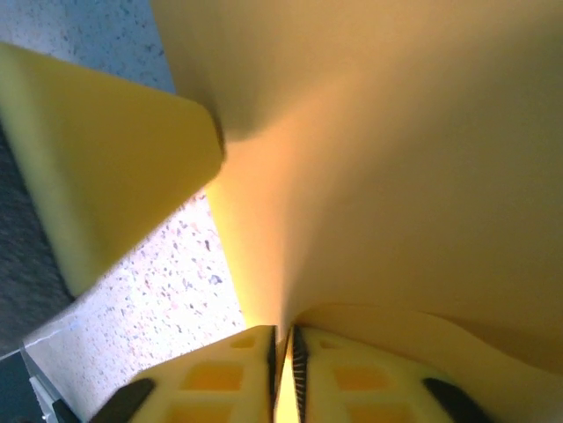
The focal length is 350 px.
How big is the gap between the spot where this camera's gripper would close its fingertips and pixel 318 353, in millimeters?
22

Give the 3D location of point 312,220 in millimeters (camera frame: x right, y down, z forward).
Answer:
(7, 1, 79)

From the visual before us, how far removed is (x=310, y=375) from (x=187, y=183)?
0.143 feet

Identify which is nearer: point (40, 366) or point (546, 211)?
point (546, 211)

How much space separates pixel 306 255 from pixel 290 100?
0.035 m

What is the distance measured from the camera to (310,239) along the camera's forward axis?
0.264ft

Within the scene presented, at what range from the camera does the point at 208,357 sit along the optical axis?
7.1cm

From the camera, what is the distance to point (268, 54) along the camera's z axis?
7.3 cm

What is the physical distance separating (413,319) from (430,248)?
0.016 meters

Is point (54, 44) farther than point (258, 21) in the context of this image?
Yes

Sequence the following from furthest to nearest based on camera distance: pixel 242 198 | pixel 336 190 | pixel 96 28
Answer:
pixel 96 28, pixel 242 198, pixel 336 190

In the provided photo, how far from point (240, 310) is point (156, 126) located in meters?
0.067

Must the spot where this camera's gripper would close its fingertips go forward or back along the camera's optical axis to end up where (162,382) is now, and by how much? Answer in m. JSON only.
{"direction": "back", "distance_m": 0.031}

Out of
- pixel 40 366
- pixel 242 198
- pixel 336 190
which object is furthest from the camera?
pixel 40 366

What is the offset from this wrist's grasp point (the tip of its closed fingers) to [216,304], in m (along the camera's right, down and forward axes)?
(-0.024, -0.004, 0.024)

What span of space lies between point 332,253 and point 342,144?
25 millimetres

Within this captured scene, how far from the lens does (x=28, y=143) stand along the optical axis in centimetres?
4.4

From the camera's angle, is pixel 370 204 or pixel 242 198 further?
pixel 242 198

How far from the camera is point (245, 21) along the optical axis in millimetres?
75

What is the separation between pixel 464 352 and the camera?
64mm

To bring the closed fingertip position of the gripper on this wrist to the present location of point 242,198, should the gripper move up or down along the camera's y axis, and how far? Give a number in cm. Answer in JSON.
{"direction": "up", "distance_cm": 3.9}

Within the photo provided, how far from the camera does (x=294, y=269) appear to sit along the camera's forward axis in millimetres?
87

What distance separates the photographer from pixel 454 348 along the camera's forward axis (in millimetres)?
65

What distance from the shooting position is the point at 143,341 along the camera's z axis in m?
0.174

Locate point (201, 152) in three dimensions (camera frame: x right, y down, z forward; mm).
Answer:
(-17, -13, 70)

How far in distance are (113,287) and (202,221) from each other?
0.343 ft

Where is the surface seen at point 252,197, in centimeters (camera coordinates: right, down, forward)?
(-0.8, -0.4, 9.0)
